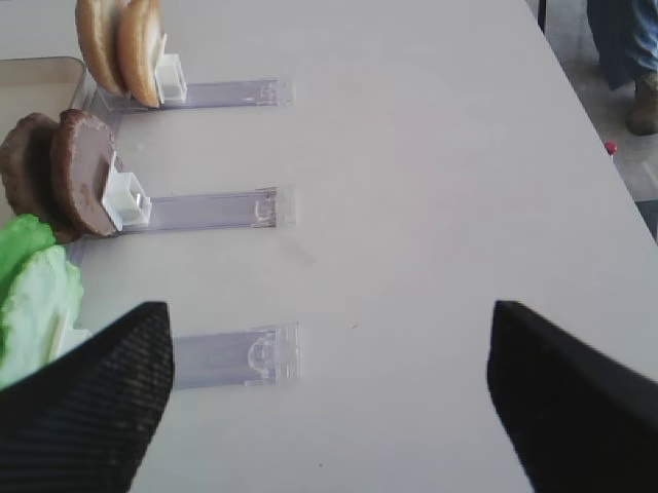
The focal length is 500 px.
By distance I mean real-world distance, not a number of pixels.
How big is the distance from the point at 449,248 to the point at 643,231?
153 millimetres

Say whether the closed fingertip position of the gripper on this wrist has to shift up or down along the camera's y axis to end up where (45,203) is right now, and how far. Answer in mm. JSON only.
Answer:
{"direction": "up", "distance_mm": 43}

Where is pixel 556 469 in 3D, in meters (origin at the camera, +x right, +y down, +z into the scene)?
(0.041, 0.043, 0.091)

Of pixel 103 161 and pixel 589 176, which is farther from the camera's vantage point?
pixel 589 176

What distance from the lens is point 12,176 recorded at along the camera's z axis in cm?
32.1

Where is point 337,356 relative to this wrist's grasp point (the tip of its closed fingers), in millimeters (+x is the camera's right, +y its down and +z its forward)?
(4, 59, 210)

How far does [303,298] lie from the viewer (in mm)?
359

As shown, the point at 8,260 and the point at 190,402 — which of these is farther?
the point at 190,402

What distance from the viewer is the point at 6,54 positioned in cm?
53.3

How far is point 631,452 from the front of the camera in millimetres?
69

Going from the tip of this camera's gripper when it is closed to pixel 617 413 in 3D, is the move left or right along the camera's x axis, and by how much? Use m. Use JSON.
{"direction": "right", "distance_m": 0.041}

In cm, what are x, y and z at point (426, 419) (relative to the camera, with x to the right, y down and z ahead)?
(5.8, 11.6, 30.8)

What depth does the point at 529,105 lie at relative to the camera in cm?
48.8

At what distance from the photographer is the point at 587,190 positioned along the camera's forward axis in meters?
0.421

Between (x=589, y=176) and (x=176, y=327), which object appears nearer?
(x=176, y=327)

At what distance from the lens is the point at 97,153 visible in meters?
0.360

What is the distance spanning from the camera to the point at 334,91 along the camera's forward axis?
0.501 meters

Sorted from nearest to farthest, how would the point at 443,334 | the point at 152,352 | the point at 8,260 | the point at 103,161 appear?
the point at 152,352 < the point at 8,260 < the point at 443,334 < the point at 103,161

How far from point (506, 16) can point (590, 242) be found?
32.0 cm

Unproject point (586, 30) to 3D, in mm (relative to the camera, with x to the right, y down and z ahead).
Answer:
(1012, -796, 2013)

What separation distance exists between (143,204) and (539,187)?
323 millimetres

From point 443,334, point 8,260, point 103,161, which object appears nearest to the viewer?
point 8,260

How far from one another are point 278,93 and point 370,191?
0.155 metres

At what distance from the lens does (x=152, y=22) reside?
1.431 feet

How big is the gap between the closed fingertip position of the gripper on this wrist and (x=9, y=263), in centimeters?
20.9

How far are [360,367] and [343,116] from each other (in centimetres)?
24.9

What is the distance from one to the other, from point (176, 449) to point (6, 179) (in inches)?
7.85
